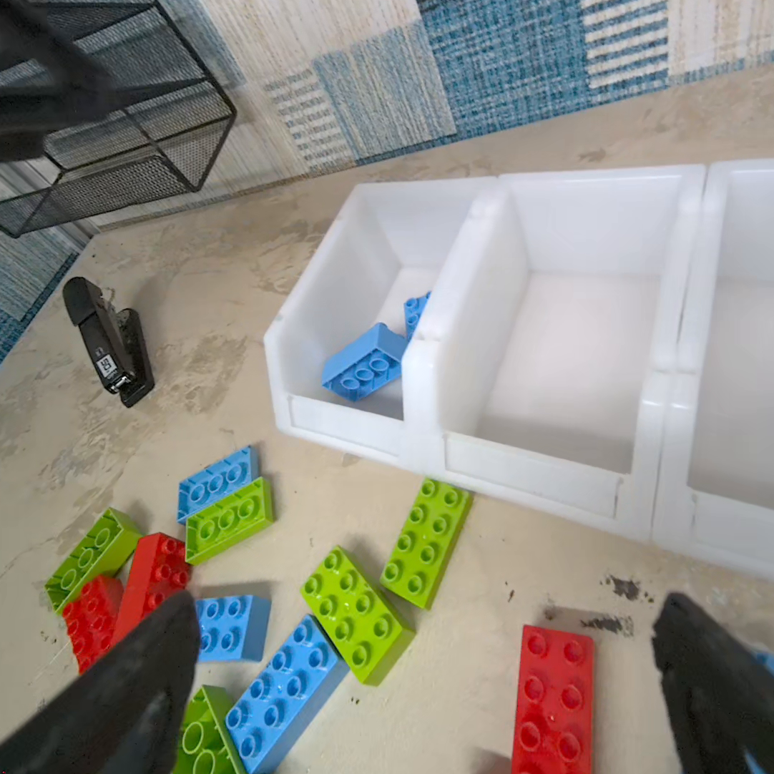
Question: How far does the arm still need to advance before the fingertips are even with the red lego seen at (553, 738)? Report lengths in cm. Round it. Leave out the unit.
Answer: 5

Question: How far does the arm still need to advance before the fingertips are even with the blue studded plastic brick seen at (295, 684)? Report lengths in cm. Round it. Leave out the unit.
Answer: 9

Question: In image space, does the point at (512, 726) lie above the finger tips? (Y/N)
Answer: N.

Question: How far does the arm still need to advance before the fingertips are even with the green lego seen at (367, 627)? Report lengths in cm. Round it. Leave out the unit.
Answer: 11

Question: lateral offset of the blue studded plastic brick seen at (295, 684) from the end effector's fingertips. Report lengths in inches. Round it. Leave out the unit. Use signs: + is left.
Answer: +3

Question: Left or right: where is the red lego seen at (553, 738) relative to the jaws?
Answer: right

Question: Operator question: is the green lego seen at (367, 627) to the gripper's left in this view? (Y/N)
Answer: Y.

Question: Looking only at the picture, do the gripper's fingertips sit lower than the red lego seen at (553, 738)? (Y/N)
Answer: N.

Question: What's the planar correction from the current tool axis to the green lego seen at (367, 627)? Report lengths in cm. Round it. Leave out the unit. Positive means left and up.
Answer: +3, -15

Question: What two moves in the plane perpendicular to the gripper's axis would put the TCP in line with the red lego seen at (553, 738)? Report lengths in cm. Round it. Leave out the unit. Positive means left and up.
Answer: -5, -14

